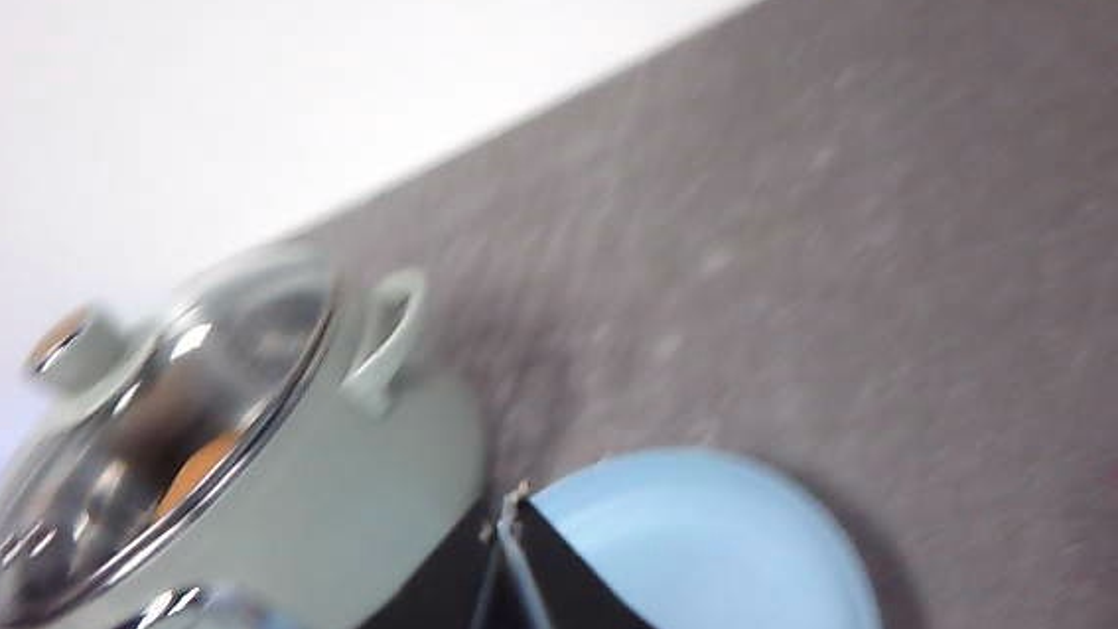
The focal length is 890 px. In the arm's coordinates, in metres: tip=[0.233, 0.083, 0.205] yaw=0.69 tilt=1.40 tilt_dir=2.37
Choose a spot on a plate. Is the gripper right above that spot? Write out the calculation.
Plate: at (724, 566)
Where the gripper would land: below the picture
Gap right in the picture: about -0.010 m
Gap up in the picture: about 0.145 m
Picture right, in the arm's axes = (cos(yaw), sin(yaw)) = (cos(0.69), sin(0.69)) = (0.771, 0.637)
Picture up, in the arm's axes = (-sin(yaw), cos(yaw)) = (-0.637, 0.771)
Move = gap right * picture right + gap up * picture up = -0.010 * (0.771, 0.637) + 0.145 * (-0.637, 0.771) = (-0.100, 0.105) m
Target = tip + move = (0.233, 0.083) + (-0.100, 0.105) = (0.133, 0.188) m
Length of the move = sqrt((-0.100)^2 + 0.105^2) = 0.145 m
Lined up (within 0.02 m)? 0.145 >= 0.02, so no
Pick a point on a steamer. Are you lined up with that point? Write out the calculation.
Steamer: at (310, 488)
Where the gripper would land: below the picture
Gap right in the picture: about -0.144 m
Gap up in the picture: about 0.174 m
Picture right, in the arm's axes = (cos(yaw), sin(yaw)) = (cos(0.69), sin(0.69)) = (0.771, 0.637)
Picture up, in the arm's axes = (-sin(yaw), cos(yaw)) = (-0.637, 0.771)
Move = gap right * picture right + gap up * picture up = -0.144 * (0.771, 0.637) + 0.174 * (-0.637, 0.771) = (-0.222, 0.042) m
Target = tip + move = (0.233, 0.083) + (-0.222, 0.042) = (0.011, 0.125) m
Length of the move = sqrt((-0.222)^2 + 0.042^2) = 0.226 m
Lined up (within 0.02 m)? 0.226 >= 0.02, so no
